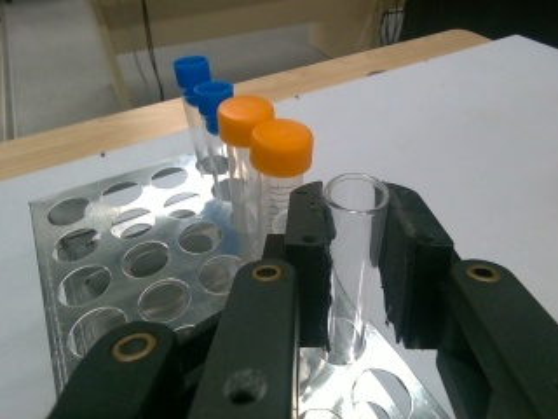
**Question:** What's the z-distance of the spot at (389, 388) from the camera? Tell me briefly.
**Answer:** Somewhere near 4.7 in.

**Question:** What's the z-distance of the spot at (476, 285) from the camera? Tell me briefly.
**Answer:** Somewhere near 2.6 in.

**Question:** What's the z-distance of the spot at (63, 42) from the camera? Tell me briefly.
**Answer:** Somewhere near 94.7 in.

**Question:** What's the z-distance of the spot at (436, 339) from the camera? Tell me briefly.
**Answer:** Somewhere near 3.2 in.

**Question:** What's the z-distance of the spot at (35, 25) from the camera? Tell me briefly.
**Answer:** Somewhere near 104.7 in.

**Question:** What's the z-distance of the spot at (367, 269) from the camera? Tell me briefly.
**Answer:** Somewhere near 3.8 in.

**Question:** Estimate the real-world distance between the spot at (367, 269) and the spot at (476, 285). Tell me briefly.
**Answer:** It's about 1.3 in.

